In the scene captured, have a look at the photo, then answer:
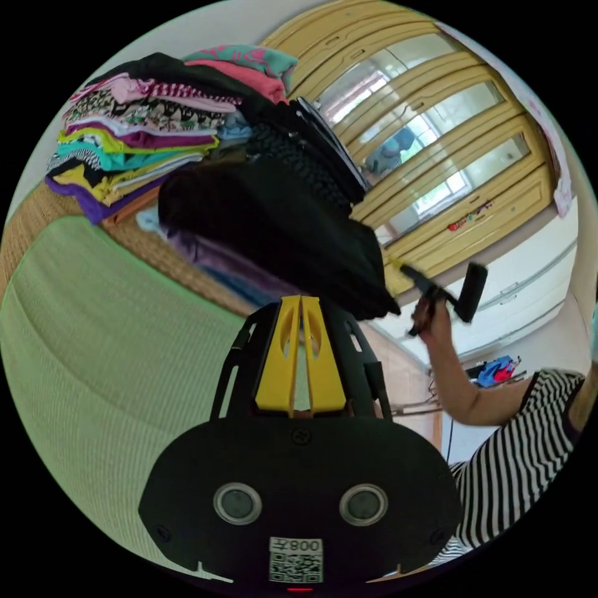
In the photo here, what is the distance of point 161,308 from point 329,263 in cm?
32.3

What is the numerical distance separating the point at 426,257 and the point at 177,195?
5.355ft

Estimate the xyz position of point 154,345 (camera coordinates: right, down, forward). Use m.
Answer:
(-0.246, 0.068, 0.229)

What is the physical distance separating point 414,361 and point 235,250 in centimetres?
345.1

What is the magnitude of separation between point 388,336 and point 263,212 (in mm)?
2397

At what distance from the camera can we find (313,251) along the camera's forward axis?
0.994 feet

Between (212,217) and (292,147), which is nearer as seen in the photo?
(212,217)

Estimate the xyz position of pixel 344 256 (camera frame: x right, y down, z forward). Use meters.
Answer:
(0.091, -0.099, 0.343)

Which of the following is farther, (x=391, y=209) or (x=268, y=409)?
(x=391, y=209)

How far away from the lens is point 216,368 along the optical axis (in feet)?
0.930

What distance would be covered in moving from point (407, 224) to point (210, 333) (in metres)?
1.390

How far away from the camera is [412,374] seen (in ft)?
8.114

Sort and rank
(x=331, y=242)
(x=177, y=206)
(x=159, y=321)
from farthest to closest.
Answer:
(x=331, y=242) → (x=159, y=321) → (x=177, y=206)

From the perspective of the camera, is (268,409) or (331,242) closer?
(268,409)

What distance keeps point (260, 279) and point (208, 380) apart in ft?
0.680

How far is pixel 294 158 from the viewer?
46.5 cm

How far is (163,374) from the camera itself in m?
0.222

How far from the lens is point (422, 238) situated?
3.607 ft

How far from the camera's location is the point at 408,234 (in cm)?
111.0

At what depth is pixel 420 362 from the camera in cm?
286.4

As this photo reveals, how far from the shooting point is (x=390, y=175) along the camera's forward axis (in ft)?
2.734

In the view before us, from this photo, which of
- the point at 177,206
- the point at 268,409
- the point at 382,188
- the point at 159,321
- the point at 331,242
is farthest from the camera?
the point at 382,188

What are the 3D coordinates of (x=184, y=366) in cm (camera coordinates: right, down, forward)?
(-19.7, 10.5, 25.0)
